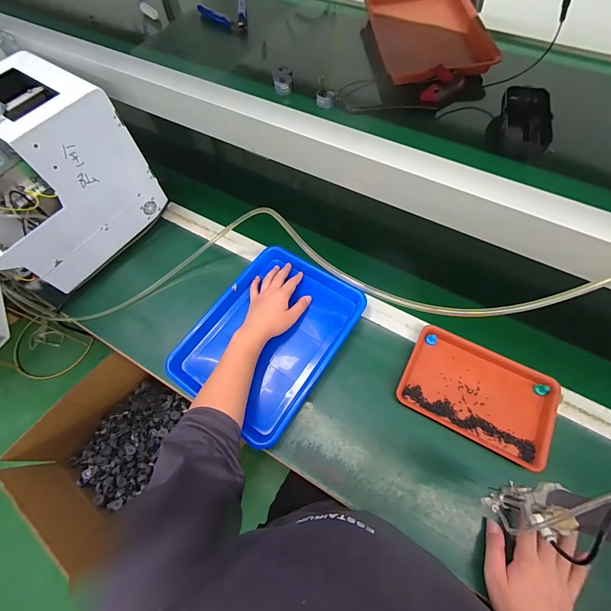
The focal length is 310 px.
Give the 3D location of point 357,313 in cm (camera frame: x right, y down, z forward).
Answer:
(9.7, 1.5, 57.6)

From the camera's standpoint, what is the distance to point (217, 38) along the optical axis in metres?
0.570

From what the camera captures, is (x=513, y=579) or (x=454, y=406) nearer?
(x=513, y=579)

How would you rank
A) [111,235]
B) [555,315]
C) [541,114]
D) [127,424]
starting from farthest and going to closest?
[127,424], [555,315], [111,235], [541,114]

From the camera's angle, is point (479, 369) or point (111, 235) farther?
point (111, 235)

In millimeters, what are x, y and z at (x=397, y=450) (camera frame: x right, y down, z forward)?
(154, 243, 514)

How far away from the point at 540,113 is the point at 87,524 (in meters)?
1.662

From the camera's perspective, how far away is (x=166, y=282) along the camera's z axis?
2.223 feet

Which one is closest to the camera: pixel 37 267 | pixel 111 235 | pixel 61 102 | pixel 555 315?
pixel 61 102

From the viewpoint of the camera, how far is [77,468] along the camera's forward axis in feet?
3.424

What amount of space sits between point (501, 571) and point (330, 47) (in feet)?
3.961

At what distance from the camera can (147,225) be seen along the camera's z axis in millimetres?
714

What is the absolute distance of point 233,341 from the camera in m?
0.538

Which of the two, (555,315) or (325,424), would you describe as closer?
(325,424)

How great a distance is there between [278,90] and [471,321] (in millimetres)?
533

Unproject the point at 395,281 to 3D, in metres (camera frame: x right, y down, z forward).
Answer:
(0.189, -0.051, 0.649)

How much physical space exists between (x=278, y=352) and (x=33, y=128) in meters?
0.523

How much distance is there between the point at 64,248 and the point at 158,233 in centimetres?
18.8

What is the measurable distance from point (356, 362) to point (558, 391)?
0.337 m

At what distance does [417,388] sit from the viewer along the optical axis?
54.6 centimetres

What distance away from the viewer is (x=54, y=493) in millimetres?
983

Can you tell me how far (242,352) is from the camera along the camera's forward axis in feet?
1.741

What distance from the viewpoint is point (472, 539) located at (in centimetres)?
45.6
